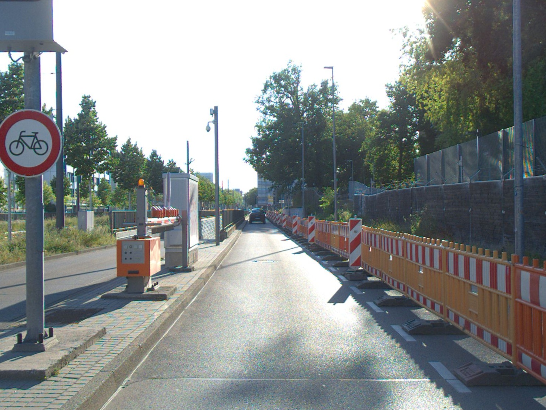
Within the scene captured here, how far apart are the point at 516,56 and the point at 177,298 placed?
300 inches

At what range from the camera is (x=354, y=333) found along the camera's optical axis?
757 cm

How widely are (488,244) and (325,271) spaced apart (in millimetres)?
5673

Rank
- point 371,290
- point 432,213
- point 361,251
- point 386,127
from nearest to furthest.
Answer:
point 371,290 < point 361,251 < point 432,213 < point 386,127

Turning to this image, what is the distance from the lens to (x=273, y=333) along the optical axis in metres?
7.56

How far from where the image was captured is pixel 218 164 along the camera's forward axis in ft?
78.5

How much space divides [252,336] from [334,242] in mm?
12874

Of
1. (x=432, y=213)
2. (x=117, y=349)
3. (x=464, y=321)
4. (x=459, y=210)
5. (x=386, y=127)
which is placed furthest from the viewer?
(x=386, y=127)

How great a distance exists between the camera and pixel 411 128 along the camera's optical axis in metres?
68.5

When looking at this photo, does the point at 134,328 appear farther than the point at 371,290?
No

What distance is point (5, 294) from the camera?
10925 millimetres

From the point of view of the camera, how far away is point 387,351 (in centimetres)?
670

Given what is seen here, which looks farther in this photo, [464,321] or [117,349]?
[464,321]

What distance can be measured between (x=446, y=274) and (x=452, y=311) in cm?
48

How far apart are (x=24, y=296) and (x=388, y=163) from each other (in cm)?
6077

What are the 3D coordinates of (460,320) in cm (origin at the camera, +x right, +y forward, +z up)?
(228, 723, -135)

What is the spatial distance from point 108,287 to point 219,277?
3.33 m

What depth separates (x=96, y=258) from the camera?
19.9 meters

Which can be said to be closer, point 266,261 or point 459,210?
point 266,261

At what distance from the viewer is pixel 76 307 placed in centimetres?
862

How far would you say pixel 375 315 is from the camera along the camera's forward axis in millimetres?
8943

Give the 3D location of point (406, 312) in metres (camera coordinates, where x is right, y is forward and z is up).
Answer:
(2.05, 9.12, -1.57)

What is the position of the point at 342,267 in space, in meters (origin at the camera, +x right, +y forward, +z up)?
(1.90, 16.16, -1.60)
